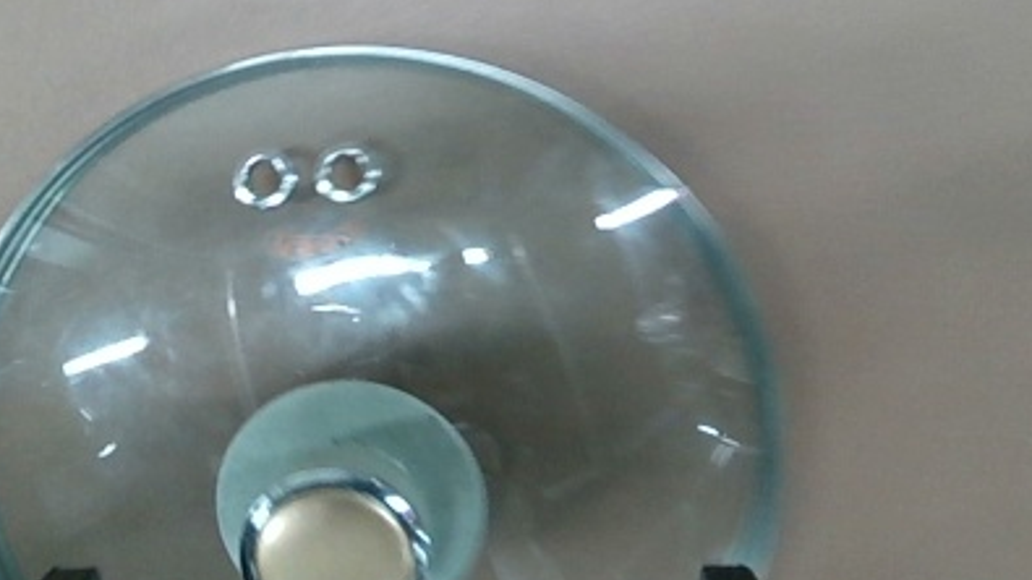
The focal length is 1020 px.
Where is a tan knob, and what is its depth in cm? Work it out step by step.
Location: (335, 557)
Opposite edges: (241, 551), (420, 569)
Apparent span = sqrt((420 - 241)^2 + (569 - 551)^2) = 180 px
True span: about 4.3 cm
Depth = focal length * true span / apparent span = 1020 * 4.3 / 180 = 24.4 cm
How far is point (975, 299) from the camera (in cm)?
28.2
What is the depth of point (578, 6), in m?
0.268
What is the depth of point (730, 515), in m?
0.293
